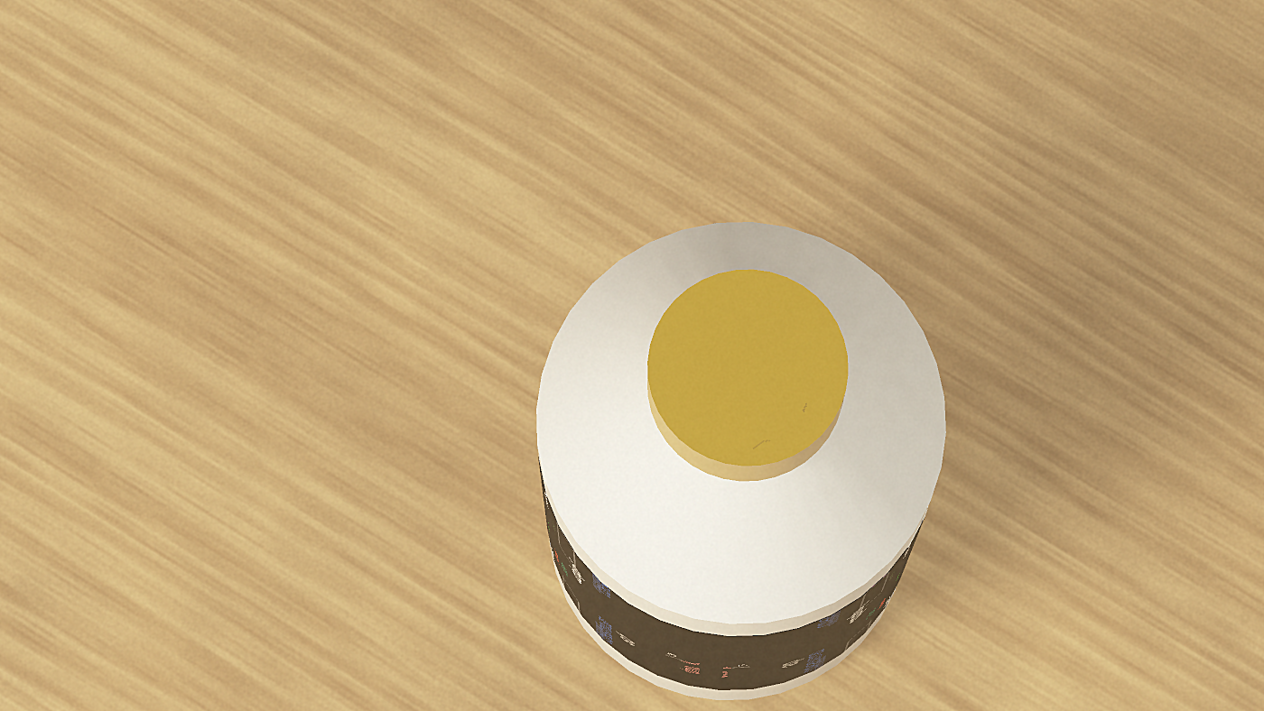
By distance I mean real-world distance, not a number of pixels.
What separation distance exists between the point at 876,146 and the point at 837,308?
12.7cm

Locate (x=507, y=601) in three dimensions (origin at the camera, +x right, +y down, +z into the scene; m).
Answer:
(-0.022, 0.044, 0.768)

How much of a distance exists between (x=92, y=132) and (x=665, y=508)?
0.179m

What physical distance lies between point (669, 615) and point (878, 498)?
0.040m

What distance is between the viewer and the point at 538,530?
2.528 ft

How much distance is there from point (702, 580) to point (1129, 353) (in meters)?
0.143

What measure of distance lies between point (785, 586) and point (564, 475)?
3.9 centimetres

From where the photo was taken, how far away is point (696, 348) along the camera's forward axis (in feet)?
2.085

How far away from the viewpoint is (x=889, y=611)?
2.518 ft

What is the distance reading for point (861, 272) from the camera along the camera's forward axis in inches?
26.71

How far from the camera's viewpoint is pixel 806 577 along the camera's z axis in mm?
665

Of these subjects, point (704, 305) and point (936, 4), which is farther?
point (936, 4)

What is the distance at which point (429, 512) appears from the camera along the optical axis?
2.531 feet

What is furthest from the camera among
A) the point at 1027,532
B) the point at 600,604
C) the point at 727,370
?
the point at 1027,532

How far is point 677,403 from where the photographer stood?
2.079 ft

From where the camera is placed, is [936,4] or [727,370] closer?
[727,370]

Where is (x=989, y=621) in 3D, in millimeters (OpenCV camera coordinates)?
(64, 48, 767)

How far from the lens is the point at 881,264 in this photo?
2.561 ft

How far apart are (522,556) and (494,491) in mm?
13

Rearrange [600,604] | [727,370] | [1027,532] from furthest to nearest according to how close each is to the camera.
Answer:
[1027,532], [600,604], [727,370]

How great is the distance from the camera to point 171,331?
2.553ft

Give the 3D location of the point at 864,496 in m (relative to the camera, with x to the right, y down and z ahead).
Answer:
(0.036, 0.022, 0.661)
